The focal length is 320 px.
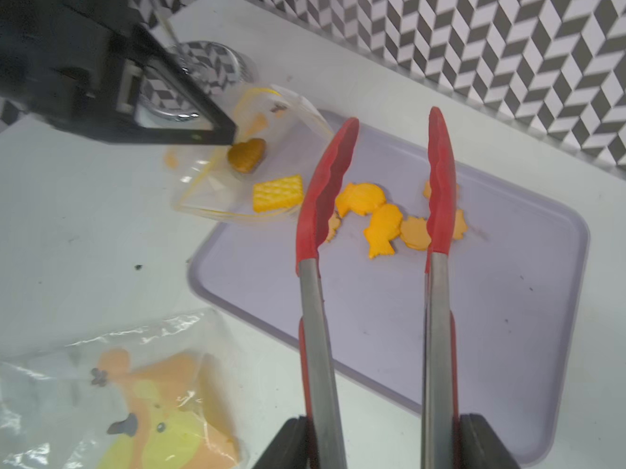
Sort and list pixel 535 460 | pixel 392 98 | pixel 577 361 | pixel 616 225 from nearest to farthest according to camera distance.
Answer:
1. pixel 535 460
2. pixel 577 361
3. pixel 616 225
4. pixel 392 98

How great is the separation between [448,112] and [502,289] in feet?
0.810

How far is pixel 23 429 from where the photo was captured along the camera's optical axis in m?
0.298

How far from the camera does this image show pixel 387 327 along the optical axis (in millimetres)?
304

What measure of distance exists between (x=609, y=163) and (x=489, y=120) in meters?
0.161

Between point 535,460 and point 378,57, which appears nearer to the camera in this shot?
point 535,460

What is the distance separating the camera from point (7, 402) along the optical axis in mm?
310

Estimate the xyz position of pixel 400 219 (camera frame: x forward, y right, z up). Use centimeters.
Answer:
(34.8, 10.2, 1.5)

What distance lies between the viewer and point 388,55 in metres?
0.486

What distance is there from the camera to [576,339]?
0.921 ft

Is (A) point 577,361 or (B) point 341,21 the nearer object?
(A) point 577,361

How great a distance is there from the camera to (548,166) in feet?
1.188

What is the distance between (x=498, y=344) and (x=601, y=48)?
32.1 centimetres

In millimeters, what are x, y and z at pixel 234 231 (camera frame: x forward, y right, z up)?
(369, -84, 2)

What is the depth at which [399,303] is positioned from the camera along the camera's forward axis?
1.031 feet

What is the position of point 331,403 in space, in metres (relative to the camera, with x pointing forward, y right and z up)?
(0.084, 0.006, -0.043)

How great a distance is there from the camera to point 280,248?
0.355 meters

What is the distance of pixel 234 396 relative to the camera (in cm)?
29.2

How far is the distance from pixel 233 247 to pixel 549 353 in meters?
0.341

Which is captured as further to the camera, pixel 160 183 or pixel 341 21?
pixel 341 21

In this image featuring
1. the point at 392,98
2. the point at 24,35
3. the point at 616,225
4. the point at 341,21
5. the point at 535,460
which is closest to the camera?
the point at 24,35

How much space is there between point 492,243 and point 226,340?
29.9 centimetres

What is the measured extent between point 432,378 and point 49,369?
36.9 cm
